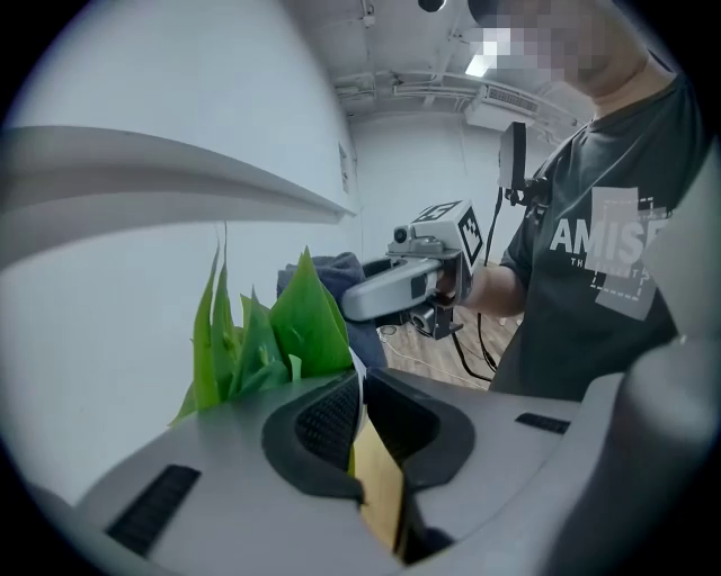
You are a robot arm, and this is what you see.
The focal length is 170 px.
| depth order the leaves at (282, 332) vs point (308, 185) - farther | Point (308, 185) |
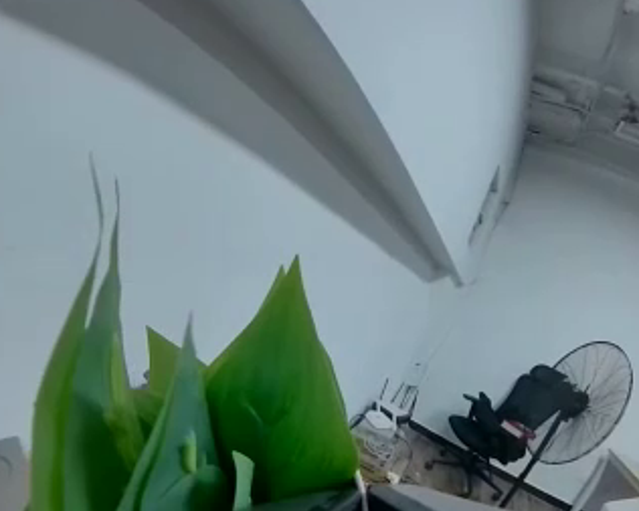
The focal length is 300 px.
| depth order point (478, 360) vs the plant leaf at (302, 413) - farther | Point (478, 360) |
